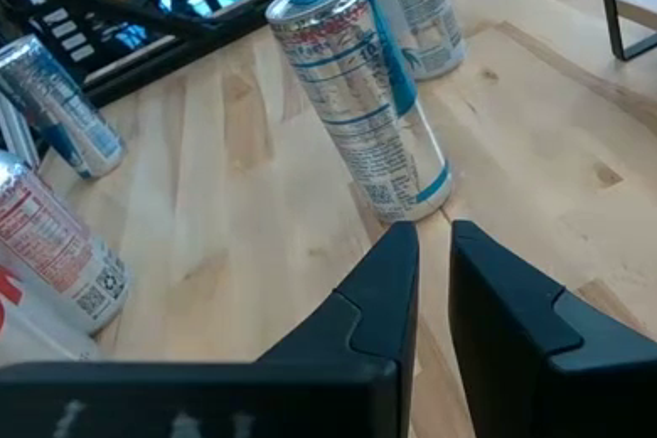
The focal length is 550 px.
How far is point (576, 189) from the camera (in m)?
0.265
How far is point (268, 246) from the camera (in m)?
0.325
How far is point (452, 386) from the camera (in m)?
0.209
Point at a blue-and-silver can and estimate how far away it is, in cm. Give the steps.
Pixel: (22, 68)
Endpoints: (35, 127), (78, 86)
Apparent size = sqrt((78 - 35)**2 + (127 - 86)**2) = 59 px
True size ~ 5.2 cm
Distance = focal length * true size / apparent size = 550 * 5.2 / 59 = 48.5 cm
